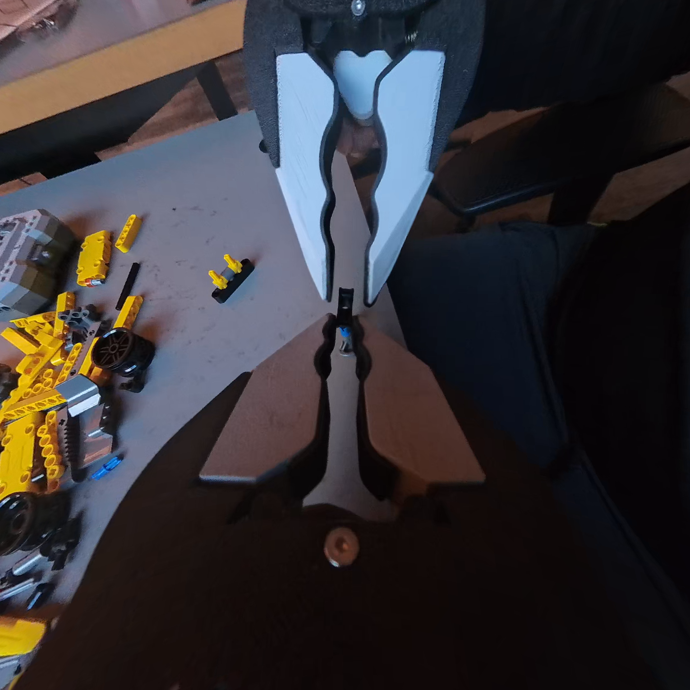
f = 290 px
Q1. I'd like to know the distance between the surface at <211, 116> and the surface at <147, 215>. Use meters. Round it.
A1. 1.80 meters

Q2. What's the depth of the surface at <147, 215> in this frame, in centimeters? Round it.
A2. 28 centimeters

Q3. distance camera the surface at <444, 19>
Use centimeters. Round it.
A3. 11 centimeters

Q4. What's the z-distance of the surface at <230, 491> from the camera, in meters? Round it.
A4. 0.06 meters

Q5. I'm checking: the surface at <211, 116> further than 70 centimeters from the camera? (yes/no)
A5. yes

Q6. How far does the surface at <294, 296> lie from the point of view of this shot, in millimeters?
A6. 209 millimeters

